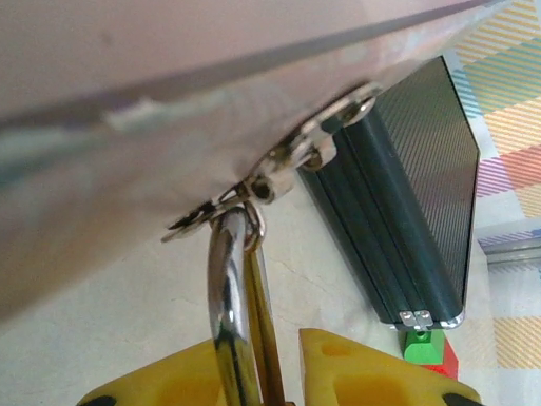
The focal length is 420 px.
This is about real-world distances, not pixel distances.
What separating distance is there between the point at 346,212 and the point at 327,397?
0.738ft

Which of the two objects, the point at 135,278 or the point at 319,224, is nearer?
the point at 135,278

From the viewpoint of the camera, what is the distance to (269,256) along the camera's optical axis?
246 mm

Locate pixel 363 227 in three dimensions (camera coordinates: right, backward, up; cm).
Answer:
(6.3, -28.2, -1.6)

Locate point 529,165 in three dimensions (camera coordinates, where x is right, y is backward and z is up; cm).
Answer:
(38.9, -61.4, 5.7)

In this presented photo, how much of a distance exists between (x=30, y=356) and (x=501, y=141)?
62.9cm

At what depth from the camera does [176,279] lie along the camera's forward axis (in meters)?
0.189

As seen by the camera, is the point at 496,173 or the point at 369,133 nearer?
the point at 369,133

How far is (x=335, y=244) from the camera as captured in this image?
1.026ft

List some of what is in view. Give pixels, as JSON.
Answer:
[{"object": "shackle", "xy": [227, 308]}]

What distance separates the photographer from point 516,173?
24.91 inches

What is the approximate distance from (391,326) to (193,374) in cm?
28.1

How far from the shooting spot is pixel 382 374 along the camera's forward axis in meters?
0.071

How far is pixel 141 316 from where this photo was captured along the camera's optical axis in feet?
0.560

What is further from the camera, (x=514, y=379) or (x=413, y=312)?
(x=514, y=379)

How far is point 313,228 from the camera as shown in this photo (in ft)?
0.962

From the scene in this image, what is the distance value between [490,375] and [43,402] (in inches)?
25.43

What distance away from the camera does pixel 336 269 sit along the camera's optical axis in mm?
306
